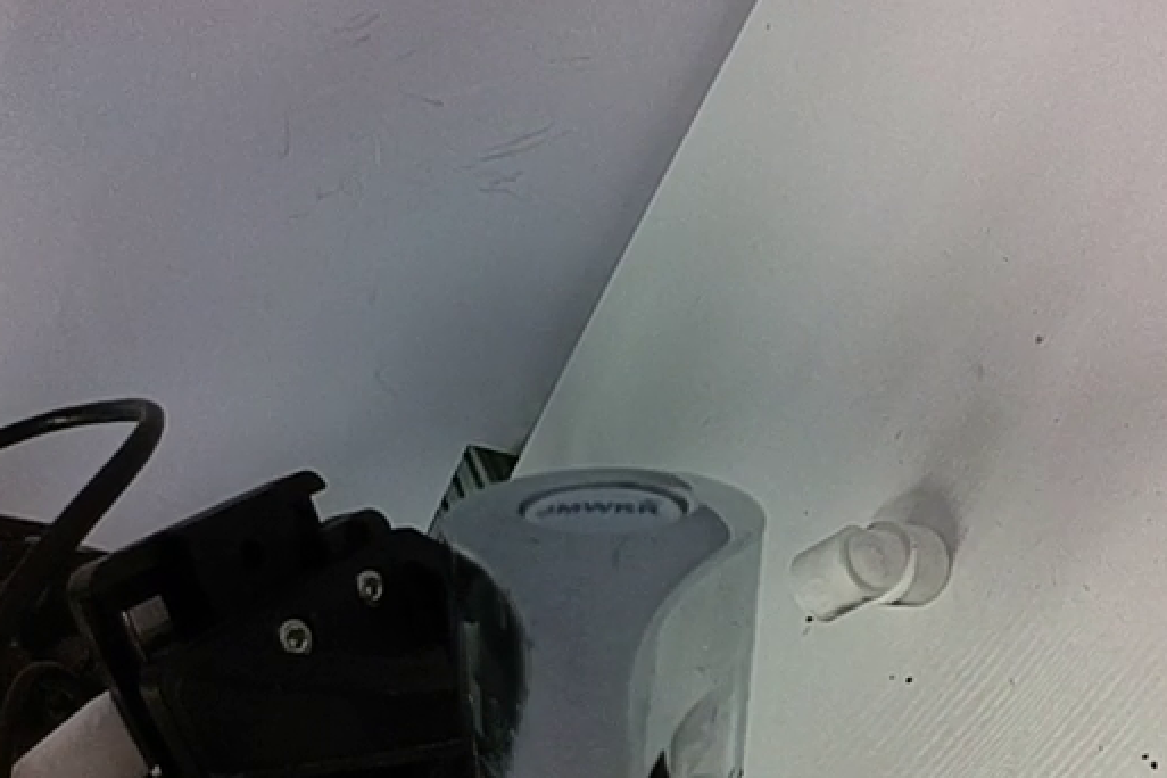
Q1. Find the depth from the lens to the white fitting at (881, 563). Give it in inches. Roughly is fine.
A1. Its depth is about 12 in.

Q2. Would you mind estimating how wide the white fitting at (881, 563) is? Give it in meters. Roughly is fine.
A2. It's about 0.03 m across.

